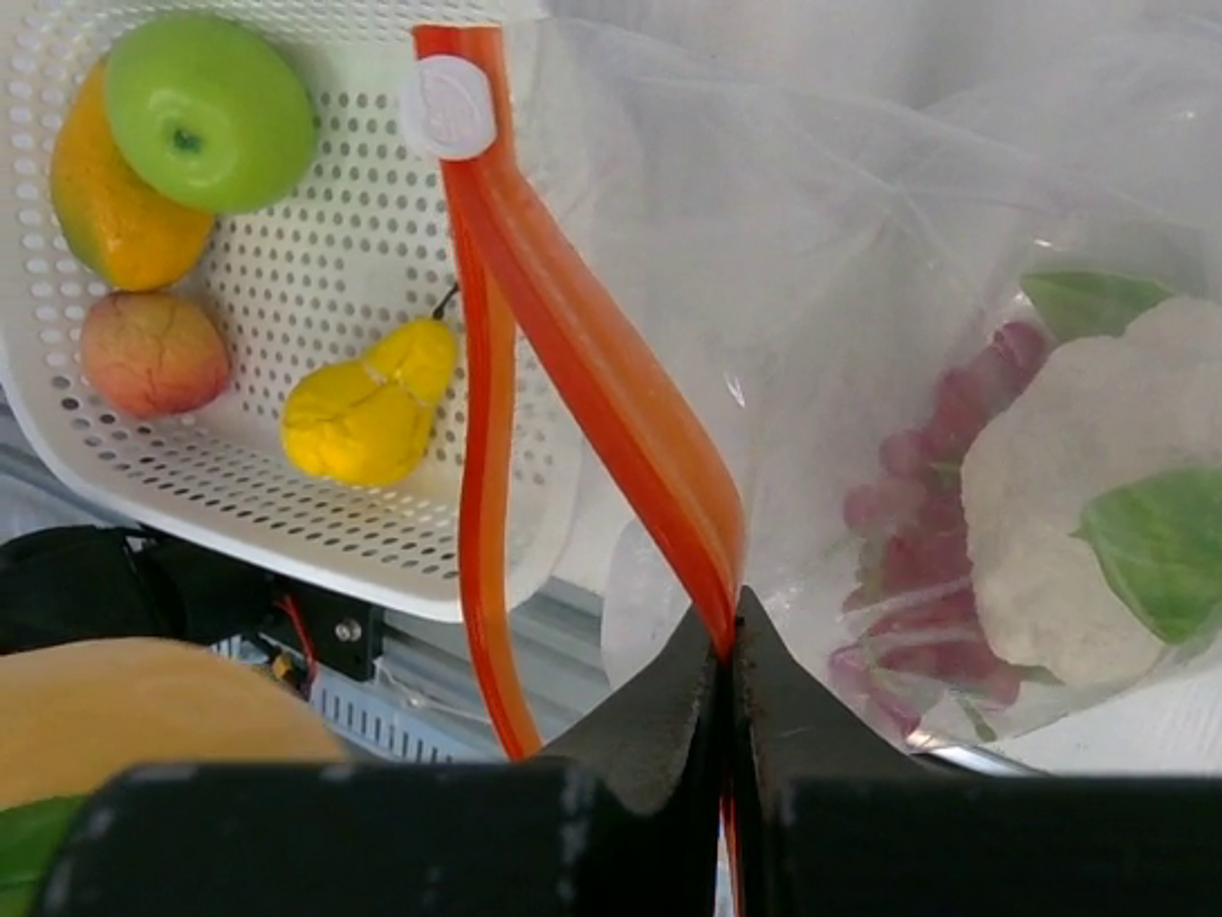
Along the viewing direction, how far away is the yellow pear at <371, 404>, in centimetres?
Roughly 38.8 centimetres.
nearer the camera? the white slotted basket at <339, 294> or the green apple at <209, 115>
It looks like the green apple is nearer.
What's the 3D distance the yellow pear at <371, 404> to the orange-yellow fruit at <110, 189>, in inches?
6.4 inches
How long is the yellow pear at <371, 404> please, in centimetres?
around 8.1 centimetres
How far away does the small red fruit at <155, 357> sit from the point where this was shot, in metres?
0.435 metres from the camera.
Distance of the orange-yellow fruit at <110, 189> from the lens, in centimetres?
The depth is 40.6 centimetres.
